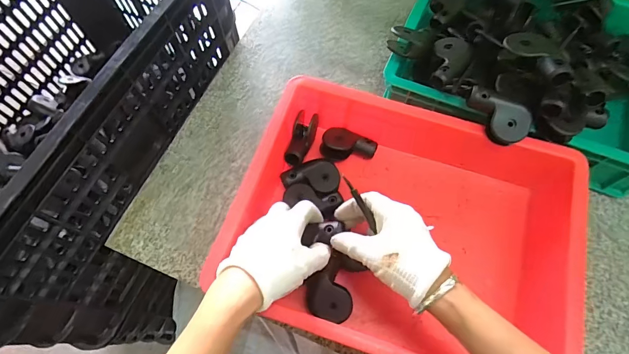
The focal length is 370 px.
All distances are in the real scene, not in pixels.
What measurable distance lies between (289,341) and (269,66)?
1.304ft

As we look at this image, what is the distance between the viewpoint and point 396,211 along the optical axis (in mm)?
350

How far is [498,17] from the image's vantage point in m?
0.460

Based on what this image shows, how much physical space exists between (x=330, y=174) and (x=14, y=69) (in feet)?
1.830

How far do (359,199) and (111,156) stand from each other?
0.961 feet

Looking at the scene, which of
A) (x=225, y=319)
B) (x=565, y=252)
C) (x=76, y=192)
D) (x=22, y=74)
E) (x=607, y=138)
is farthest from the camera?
(x=22, y=74)

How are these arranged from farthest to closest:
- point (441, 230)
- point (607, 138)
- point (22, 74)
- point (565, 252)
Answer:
point (22, 74)
point (607, 138)
point (441, 230)
point (565, 252)

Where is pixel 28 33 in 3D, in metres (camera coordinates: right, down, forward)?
(-0.467, -0.235, 0.602)

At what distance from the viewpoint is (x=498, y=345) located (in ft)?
0.913

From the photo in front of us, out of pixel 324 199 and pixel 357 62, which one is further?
pixel 357 62

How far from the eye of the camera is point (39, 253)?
0.378 meters

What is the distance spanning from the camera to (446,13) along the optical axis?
49.1 centimetres

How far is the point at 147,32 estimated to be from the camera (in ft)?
1.301

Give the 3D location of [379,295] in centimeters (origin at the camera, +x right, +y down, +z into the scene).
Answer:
(7.6, 13.7, 42.6)

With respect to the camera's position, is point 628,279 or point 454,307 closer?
point 454,307

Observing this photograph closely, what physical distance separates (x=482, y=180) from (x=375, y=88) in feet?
0.632

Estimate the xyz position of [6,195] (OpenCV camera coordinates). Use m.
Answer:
(-0.267, 0.016, 0.319)

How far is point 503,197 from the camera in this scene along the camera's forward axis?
46.4cm

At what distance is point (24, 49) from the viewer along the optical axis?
60.5 centimetres

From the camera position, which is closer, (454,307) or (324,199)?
(454,307)

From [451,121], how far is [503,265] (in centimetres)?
18.0

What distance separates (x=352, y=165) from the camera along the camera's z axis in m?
0.475

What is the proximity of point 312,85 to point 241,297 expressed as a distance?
26.0 centimetres
